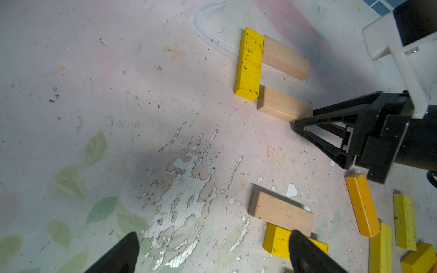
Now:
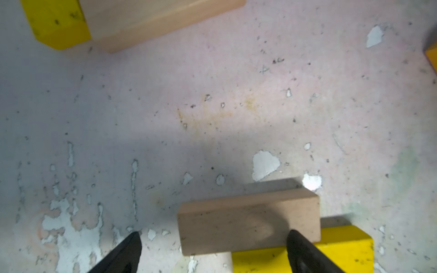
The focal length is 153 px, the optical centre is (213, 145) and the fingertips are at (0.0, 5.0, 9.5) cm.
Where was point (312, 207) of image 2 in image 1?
[310, 217]
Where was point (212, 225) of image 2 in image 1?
[273, 205]
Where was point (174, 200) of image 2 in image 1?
[250, 187]
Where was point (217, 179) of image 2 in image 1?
[272, 186]
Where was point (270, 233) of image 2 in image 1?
[293, 222]
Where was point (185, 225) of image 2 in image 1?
[261, 199]
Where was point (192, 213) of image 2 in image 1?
[266, 194]
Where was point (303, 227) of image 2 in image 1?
[306, 226]
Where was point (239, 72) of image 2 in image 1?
[293, 147]
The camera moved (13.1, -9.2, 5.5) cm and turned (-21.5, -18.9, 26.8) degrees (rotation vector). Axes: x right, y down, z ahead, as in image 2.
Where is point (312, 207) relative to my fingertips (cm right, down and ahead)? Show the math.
Match in image 1: (310, 217)
Lens distortion: small
With the camera's turn undone = (310, 217) rotated by (21.5, 18.9, -26.8) degrees = (411, 91)
Disparity in y = 91 - 207 = -116 px
Pixels from centre = 91 - 145 = -54 px
Depth = (focal length * move down - pixels from centre * move ahead) / disparity = (153 * (-9.2) - (-54) * 5.5) / (-116) = (-1407.6 - (-297)) / (-116) = -1110.6 / (-116) = 9.6 cm
Right of the camera ≈ 6.2 cm
Down from the camera ≈ 3.6 cm
From the fingertips = (right, down, depth) - fingertips = (6.2, 3.6, 9.6) - (0.0, 5.0, 9.5) = (6.2, -1.4, 0.1) cm
Between the fingers? no
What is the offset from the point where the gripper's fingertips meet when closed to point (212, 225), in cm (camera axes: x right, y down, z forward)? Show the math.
Match in image 1: (273, 205)
Lens distortion: small
With the camera's turn undone = (273, 205) rotated by (21.5, 18.9, -26.8) degrees = (349, 101)
Disparity in x = 349 - 212 = 137 px
Pixels from centre = 349 - 213 = 136 px
Depth = (focal length * move right - pixels from centre * move ahead) / disparity = (153 * 13.1 - 136 * 5.5) / 137 = (2004.3 - 748) / 137 = 1256.3 / 137 = 9.2 cm
Right of the camera ≈ 0.0 cm
Down from the camera ≈ 4.4 cm
From the fingertips = (right, down, depth) - fingertips = (0.0, 4.4, 9.2) - (0.0, 5.0, 9.5) = (0.0, -0.6, -0.3) cm
Between the fingers? yes
